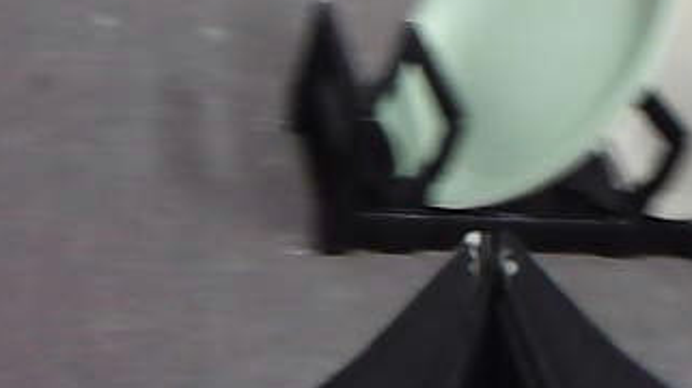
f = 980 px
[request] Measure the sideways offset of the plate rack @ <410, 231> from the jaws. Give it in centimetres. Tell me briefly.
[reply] About 4.1 centimetres to the left.
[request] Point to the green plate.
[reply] <550, 37>
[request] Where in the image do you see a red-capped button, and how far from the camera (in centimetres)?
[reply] I don't see the red-capped button anywhere in the frame.
